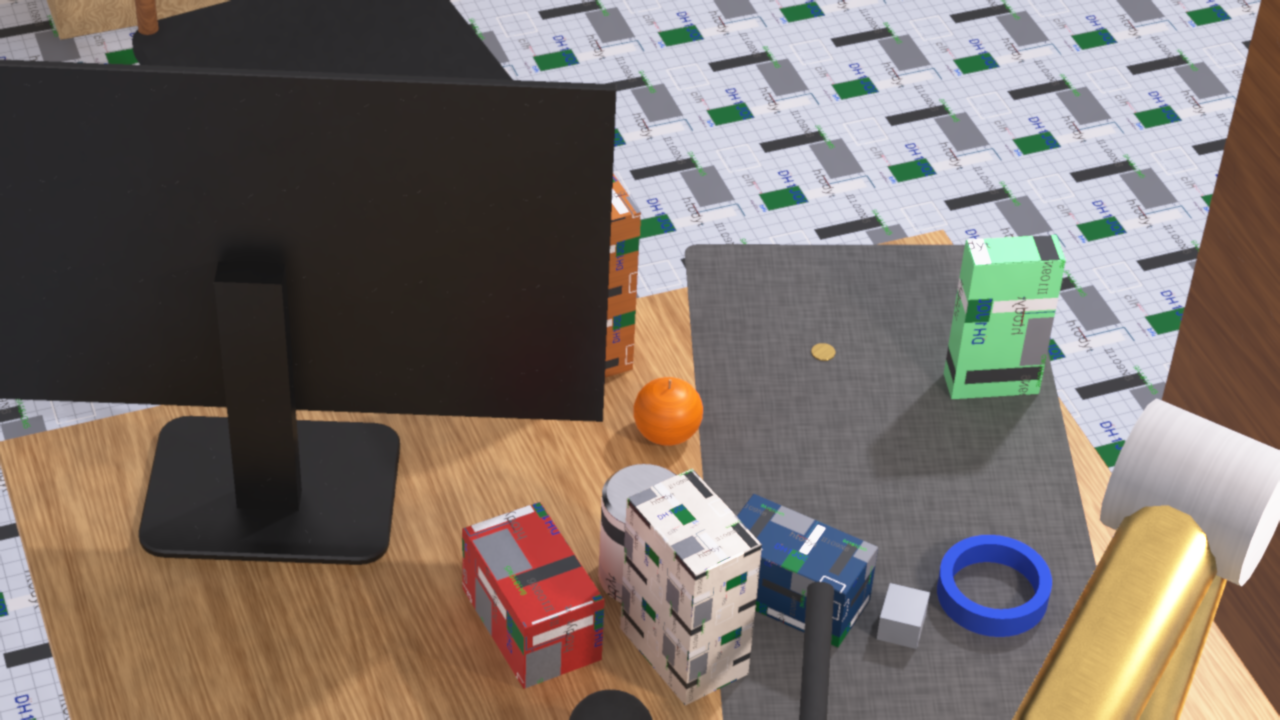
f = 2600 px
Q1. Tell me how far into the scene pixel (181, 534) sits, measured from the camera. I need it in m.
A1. 2.3 meters.

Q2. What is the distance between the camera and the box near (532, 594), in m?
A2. 2.2 meters.

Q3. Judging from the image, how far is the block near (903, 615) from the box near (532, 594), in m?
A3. 0.3 meters.

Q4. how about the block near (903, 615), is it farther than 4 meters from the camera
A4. Nope.

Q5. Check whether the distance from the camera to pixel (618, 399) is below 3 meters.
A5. Yep.

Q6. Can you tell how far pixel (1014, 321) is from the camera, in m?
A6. 2.4 meters.

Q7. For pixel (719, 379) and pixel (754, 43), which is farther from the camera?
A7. Pixel (754, 43).

